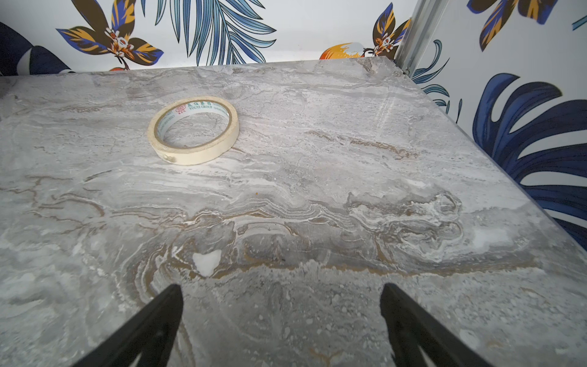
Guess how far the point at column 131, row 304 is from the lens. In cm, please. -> 13.5
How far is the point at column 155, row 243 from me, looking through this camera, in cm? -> 16.0
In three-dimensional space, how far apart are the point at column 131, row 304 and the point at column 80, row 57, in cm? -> 41.4
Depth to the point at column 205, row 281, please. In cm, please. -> 14.4
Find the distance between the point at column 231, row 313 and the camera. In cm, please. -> 13.3
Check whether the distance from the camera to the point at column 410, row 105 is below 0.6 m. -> yep
